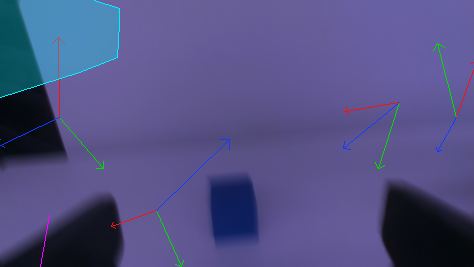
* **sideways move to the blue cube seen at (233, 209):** 0.7 centimeters to the left
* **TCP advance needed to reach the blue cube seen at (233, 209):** 20.2 centimeters
